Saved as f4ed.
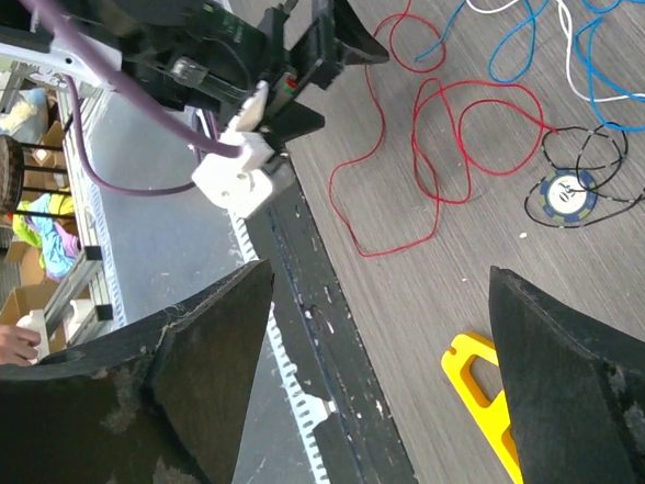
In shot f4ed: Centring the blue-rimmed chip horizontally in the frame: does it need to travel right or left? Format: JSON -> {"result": "left"}
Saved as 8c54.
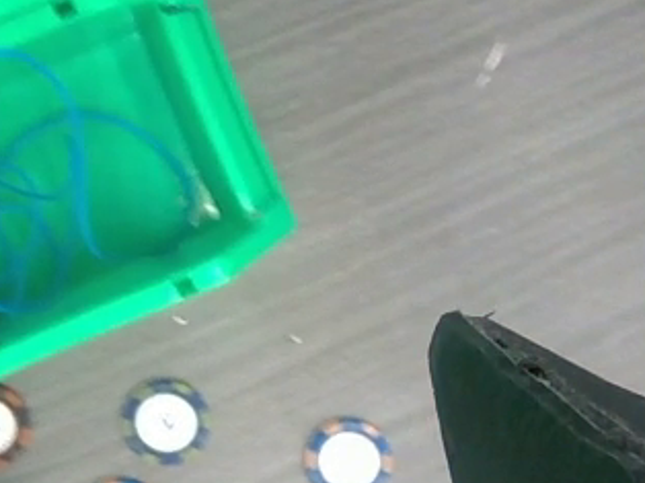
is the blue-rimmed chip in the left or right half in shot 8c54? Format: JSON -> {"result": "left"}
